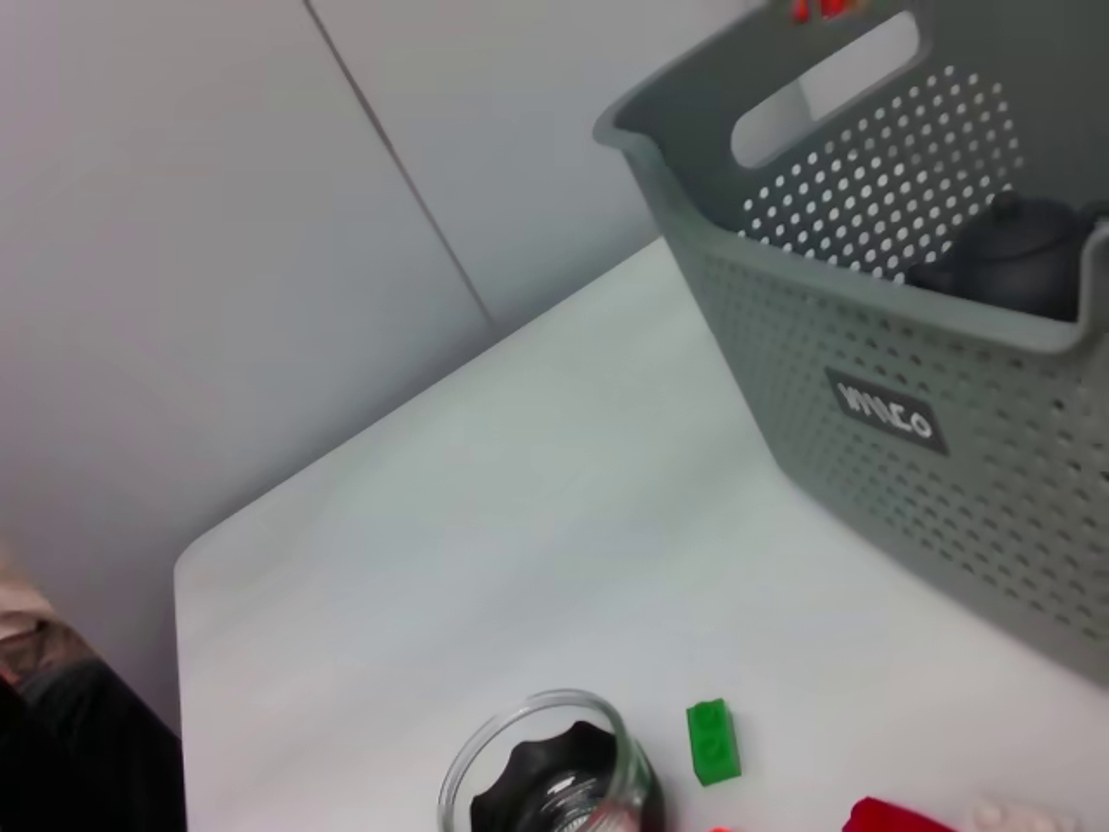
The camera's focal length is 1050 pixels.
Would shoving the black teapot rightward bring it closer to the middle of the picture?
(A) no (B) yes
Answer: A
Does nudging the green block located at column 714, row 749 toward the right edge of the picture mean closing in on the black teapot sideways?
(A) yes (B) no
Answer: A
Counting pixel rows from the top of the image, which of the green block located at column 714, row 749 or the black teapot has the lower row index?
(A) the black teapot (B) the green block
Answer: A
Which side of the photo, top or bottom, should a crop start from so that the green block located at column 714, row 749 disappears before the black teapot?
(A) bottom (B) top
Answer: A
